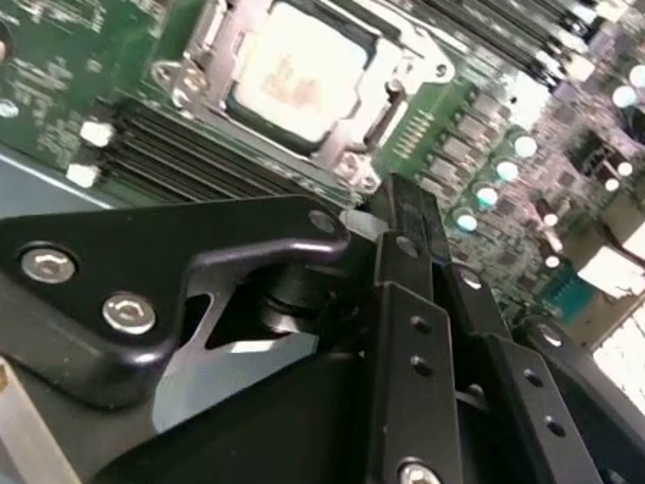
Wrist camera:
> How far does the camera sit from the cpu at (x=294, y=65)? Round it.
About 0.22 m from the camera.
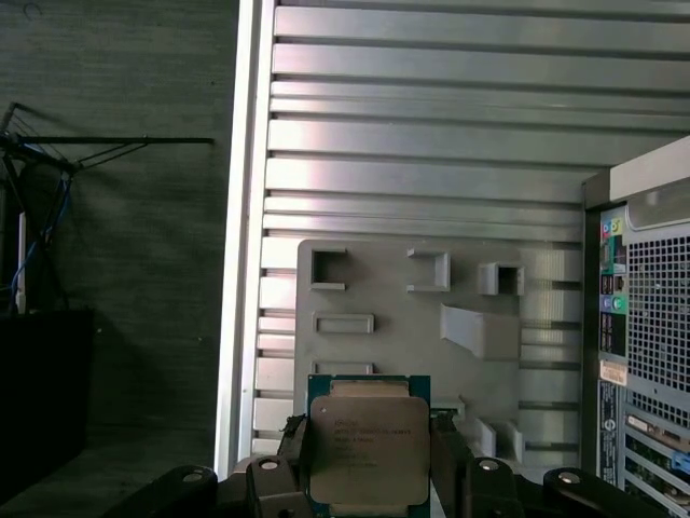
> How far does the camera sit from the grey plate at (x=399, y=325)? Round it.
About 0.41 m from the camera.
